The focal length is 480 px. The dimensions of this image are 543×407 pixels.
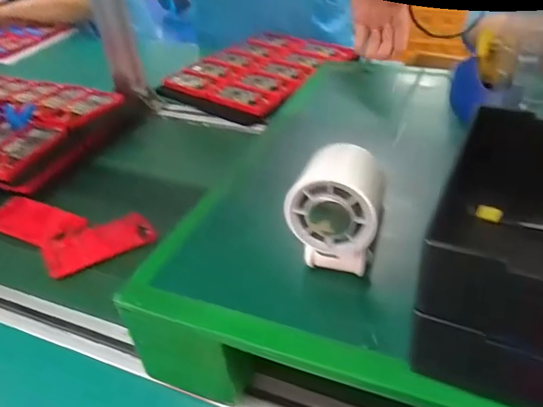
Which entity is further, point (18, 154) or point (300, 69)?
point (300, 69)

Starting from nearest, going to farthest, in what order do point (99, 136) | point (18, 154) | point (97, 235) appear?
1. point (97, 235)
2. point (18, 154)
3. point (99, 136)

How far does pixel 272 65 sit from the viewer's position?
92.3 cm

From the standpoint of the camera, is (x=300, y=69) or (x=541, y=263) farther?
(x=300, y=69)

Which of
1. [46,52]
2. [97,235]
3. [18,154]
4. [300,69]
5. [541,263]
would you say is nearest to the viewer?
[541,263]

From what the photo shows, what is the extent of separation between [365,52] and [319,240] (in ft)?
1.220

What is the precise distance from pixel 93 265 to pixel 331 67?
1.305 ft

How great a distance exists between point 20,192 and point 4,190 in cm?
1.9

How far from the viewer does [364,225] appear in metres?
0.321

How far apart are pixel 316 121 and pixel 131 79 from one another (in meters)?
0.397

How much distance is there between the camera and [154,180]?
98.4 centimetres

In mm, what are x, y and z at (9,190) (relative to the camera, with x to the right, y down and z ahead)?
(-347, -18, 653)

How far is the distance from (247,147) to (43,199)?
35.7cm

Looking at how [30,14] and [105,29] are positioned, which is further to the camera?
[30,14]

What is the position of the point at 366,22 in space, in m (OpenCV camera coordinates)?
(0.126, -0.241, 0.638)

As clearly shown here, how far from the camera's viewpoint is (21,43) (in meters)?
1.125

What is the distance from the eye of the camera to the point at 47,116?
0.749 meters

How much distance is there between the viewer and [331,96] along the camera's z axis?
62.1cm

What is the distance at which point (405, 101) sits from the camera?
612 mm

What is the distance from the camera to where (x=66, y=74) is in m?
1.251

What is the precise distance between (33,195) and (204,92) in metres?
0.330

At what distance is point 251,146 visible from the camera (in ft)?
1.745

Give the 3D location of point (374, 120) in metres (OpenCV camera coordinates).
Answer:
(0.129, -0.105, 0.604)
